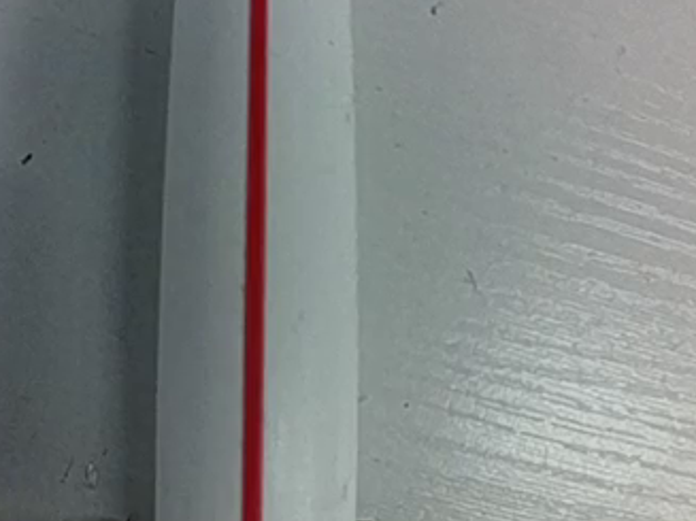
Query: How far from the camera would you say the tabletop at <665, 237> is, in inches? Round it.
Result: 4 inches
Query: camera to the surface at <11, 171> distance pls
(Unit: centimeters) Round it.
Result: 11 centimeters
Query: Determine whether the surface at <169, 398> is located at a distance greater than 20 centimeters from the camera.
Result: nope
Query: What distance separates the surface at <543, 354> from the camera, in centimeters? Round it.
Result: 11 centimeters
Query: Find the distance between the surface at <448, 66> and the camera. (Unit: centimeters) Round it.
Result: 11 centimeters
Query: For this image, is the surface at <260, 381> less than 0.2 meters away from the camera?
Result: yep
